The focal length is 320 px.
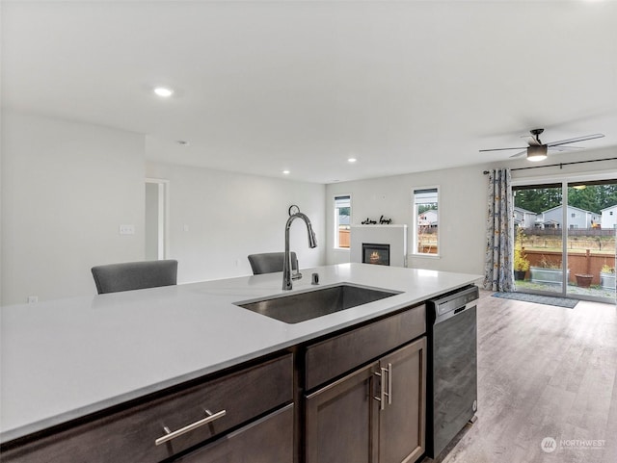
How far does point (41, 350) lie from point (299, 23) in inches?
78.7

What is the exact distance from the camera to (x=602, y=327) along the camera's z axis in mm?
3900

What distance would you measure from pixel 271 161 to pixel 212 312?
4.93 m

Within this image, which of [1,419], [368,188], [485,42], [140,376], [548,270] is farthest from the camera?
[368,188]

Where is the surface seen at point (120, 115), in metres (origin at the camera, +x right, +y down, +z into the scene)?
(-2.02, -1.26, 3.46)

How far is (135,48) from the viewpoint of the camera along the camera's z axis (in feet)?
7.17

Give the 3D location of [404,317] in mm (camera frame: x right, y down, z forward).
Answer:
(432, 387, 1443)

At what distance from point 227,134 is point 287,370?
3777 mm

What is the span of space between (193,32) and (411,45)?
141 cm

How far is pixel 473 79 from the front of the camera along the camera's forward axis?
261 centimetres

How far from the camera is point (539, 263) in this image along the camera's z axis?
5.71 meters

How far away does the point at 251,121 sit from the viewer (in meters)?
3.68

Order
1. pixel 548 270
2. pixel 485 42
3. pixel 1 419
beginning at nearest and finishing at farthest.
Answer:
pixel 1 419
pixel 485 42
pixel 548 270

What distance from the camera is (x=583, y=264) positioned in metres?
5.30

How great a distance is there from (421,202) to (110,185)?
6024 millimetres

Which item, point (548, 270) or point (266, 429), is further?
point (548, 270)

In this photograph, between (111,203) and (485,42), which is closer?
(485,42)

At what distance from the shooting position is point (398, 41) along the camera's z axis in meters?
2.09

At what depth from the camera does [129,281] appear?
6.06 ft

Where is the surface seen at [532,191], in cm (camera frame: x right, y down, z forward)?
(403, -73, 576)

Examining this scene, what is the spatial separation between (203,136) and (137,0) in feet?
8.56

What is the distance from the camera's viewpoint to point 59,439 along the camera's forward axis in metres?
0.60

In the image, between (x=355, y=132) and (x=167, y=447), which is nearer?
(x=167, y=447)
